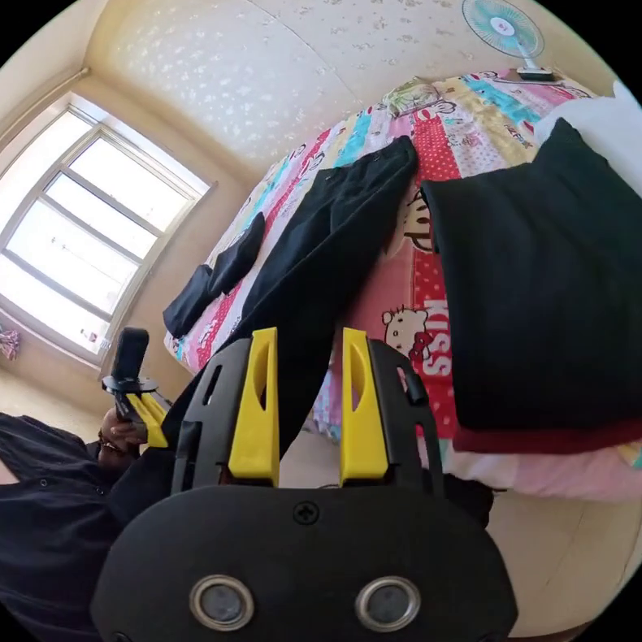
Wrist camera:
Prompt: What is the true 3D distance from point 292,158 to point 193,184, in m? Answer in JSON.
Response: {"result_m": 1.02}

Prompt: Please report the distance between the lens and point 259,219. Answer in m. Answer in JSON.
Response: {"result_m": 0.92}

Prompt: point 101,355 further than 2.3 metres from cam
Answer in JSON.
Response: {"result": false}

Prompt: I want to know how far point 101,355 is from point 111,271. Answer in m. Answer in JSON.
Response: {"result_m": 0.68}

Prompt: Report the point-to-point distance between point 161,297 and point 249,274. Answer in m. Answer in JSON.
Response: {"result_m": 1.23}

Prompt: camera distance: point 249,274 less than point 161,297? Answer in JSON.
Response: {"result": true}

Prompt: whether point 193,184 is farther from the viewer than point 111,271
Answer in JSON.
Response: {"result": true}

